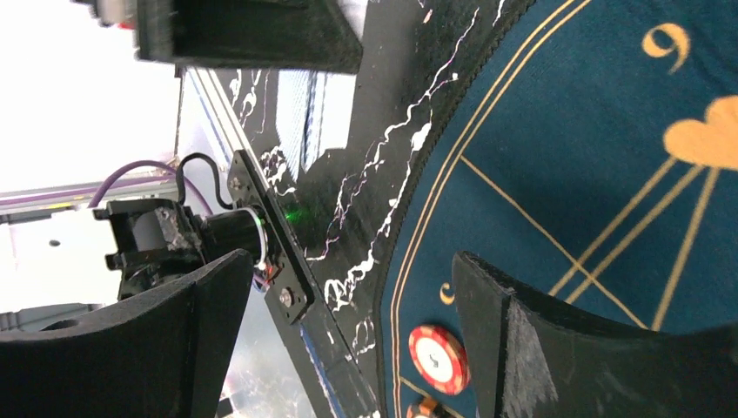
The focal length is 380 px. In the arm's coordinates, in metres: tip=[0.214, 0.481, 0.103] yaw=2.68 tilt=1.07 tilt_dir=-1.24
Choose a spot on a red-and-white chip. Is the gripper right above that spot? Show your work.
Red-and-white chip: pixel (437, 350)
Spot straight below the gripper: (470, 226)
Offset right in the picture ≈ -0.011 m
Offset up in the picture ≈ -0.075 m
Picture right, in the arm's axes = (cos(yaw), sin(yaw)) = (cos(2.68), sin(2.68)) = (-0.895, 0.445)
Picture up, in the arm's axes = (-sin(yaw), cos(yaw)) = (-0.445, -0.895)
Move = offset right × picture right + offset up × picture up = -0.011 × (-0.895, 0.445) + (-0.075) × (-0.445, -0.895) = (0.043, 0.062) m
Target = tip + move = (0.214, 0.481) + (0.043, 0.062) = (0.257, 0.543) m
Distance to move = √(0.043² + 0.062²) = 0.075 m
Lined up (within 0.02 m)? 0.075 ≥ 0.02, so no
